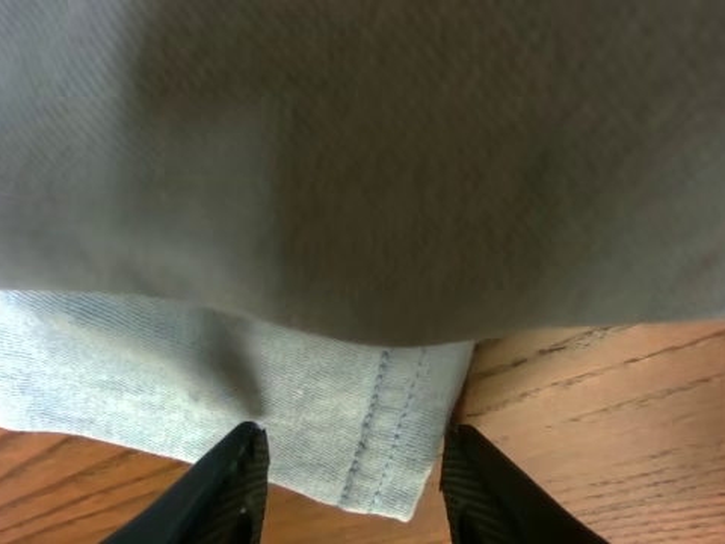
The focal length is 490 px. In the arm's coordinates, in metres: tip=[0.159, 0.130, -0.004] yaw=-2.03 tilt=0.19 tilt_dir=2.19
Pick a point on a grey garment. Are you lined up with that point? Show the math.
Grey garment: pixel (382, 173)
Going straight down, the gripper lands at: (355, 424)
Offset right in the image ≈ 0.004 m
Offset up in the image ≈ 0.055 m
Image right, in the arm's axes = (cos(yaw), sin(yaw)) = (cos(-2.03), sin(-2.03)) = (-0.443, -0.896)
Image up, in the arm's axes = (-sin(yaw), cos(yaw)) = (0.896, -0.443)
Move = offset right × image right + offset up × image up = 0.004 × (-0.443, -0.896) + 0.055 × (0.896, -0.443) = (0.048, -0.028) m
Goal = tip + move = (0.159, 0.130) + (0.048, -0.028) = (0.207, 0.102) m
Length of the move = √(0.048² + (-0.028)²) = 0.056 m
Lined up (within 0.02 m)? 0.056 ≥ 0.02, so no
